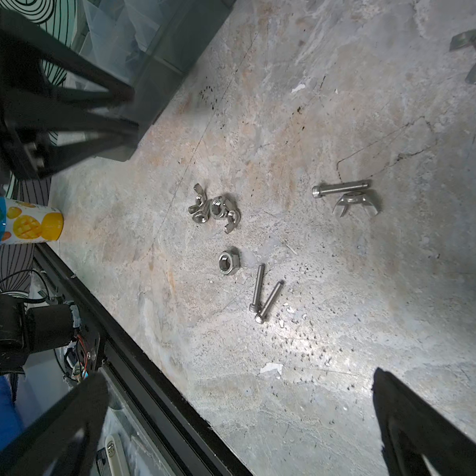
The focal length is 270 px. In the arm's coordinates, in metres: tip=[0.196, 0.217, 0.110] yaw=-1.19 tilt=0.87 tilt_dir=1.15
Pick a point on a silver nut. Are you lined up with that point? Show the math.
Silver nut: at (227, 258)
Where the gripper would land if lowered straight down: (338, 333)
Gap right in the picture ≈ -0.095 m
Gap up in the picture ≈ 0.049 m
Picture right, in the arm's axes = (cos(yaw), sin(yaw)) = (cos(-1.19), sin(-1.19)) = (0.372, -0.928)
Picture up, in the arm's axes = (-sin(yaw), cos(yaw)) = (0.928, 0.372)
Move = gap right · picture right + gap up · picture up = -0.095 · (0.372, -0.928) + 0.049 · (0.928, 0.372) = (0.010, 0.106) m
Goal = tip + move = (0.196, 0.217) + (0.010, 0.106) = (0.206, 0.323) m
Length of the move = √(0.010² + 0.106²) = 0.106 m
Lined up (within 0.02 m)? 0.106 ≥ 0.02, so no
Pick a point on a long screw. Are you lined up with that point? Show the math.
Long screw: at (254, 306)
Where the gripper would land if lowered straight down: (338, 333)
Gap right in the picture ≈ -0.063 m
Gap up in the picture ≈ 0.012 m
Picture right, in the arm's axes = (cos(yaw), sin(yaw)) = (cos(-1.19), sin(-1.19)) = (0.372, -0.928)
Picture up, in the arm's axes = (-sin(yaw), cos(yaw)) = (0.928, 0.372)
Move = gap right · picture right + gap up · picture up = -0.063 · (0.372, -0.928) + 0.012 · (0.928, 0.372) = (-0.012, 0.063) m
Goal = tip + move = (0.196, 0.217) + (-0.012, 0.063) = (0.184, 0.280) m
Length of the move = √((-0.012)² + 0.063²) = 0.064 m
Lined up (within 0.02 m)? 0.064 ≥ 0.02, so no
